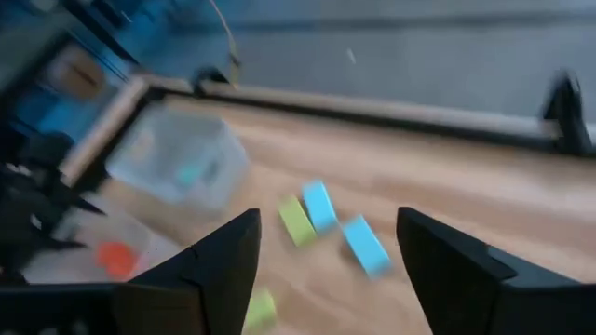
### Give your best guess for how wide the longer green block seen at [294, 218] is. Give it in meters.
Approx. 0.030 m

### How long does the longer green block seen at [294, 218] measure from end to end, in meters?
Approx. 0.062 m

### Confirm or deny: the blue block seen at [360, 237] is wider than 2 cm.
Yes

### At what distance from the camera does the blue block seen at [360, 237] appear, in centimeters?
Approx. 34.5 cm

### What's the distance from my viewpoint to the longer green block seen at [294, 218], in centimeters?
Approx. 39.0 cm

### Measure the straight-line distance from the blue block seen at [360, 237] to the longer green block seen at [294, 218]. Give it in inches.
Approx. 3.6 in

